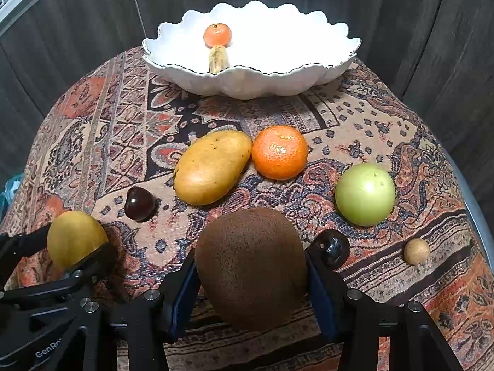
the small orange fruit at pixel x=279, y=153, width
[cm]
About 4.3 centimeters.
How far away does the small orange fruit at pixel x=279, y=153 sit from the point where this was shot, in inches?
About 6.2 inches.
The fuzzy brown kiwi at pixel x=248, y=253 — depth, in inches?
About 3.4 inches.
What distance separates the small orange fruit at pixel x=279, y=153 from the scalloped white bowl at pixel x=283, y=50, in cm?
About 23.0 centimeters.
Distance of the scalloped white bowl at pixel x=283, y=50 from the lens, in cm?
About 28.4 centimeters.
